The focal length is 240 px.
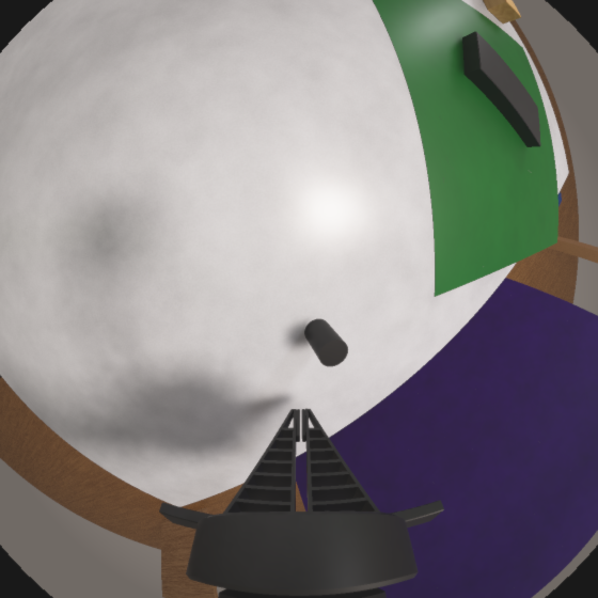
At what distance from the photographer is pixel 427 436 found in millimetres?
394

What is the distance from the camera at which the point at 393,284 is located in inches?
5.79

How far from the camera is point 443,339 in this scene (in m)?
0.180

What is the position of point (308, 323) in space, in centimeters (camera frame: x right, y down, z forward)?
(0.5, 1.4, 14.0)

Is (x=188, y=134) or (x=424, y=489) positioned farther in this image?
(x=424, y=489)

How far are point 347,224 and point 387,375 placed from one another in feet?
0.390

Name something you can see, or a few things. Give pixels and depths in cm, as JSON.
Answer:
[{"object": "cap", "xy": [326, 343], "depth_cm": 11.6}]

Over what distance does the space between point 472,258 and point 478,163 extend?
0.081 m

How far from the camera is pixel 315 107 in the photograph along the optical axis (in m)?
0.100

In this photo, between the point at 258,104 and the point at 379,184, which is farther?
the point at 379,184

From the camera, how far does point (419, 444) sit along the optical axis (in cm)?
39.0

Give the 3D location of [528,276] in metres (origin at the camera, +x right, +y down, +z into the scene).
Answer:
(2.273, -0.228, 1.613)

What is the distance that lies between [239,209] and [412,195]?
0.105 meters

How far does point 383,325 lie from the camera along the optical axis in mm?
156

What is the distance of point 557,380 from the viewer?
0.861ft

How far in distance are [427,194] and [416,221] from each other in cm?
2.1

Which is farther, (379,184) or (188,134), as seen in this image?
(379,184)

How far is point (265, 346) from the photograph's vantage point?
0.138 meters
